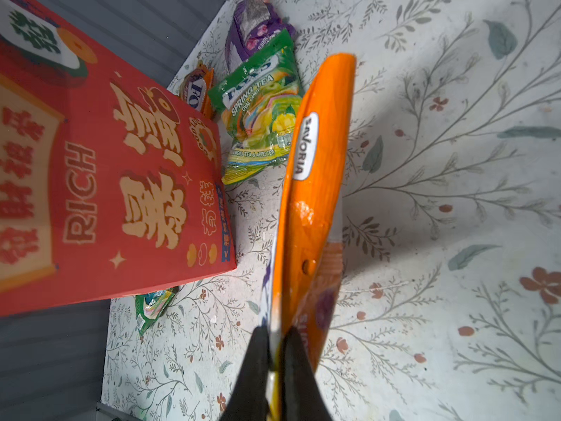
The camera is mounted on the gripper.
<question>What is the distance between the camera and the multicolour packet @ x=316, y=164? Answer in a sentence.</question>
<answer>The camera sees the multicolour packet @ x=316, y=164 at a depth of 8.9cm.</answer>
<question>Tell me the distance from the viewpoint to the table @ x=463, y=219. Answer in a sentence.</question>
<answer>The depth at the table @ x=463, y=219 is 17.0cm.</answer>
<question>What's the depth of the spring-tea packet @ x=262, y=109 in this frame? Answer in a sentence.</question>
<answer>The distance between the lens and the spring-tea packet @ x=262, y=109 is 27.9cm.</answer>
